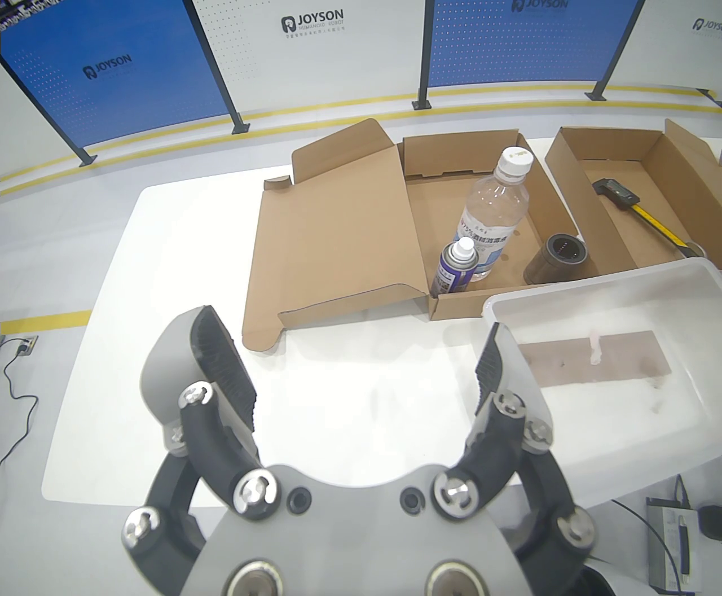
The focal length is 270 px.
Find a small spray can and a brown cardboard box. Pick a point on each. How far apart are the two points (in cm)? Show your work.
Small spray can: pixel (459, 257), depth ≈ 30.4 cm
Brown cardboard box: pixel (602, 152), depth ≈ 48.4 cm
Offset across the image ≈ 43.7 cm
Depth offset = 48.4 − 30.4 = 18.0 cm
Straight-line distance = √(offset across the image² + depth offset²) = √(43.7² + 18.0²) = 47.3 cm
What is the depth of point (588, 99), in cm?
196.3
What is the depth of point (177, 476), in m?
0.076
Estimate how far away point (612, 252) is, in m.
0.355
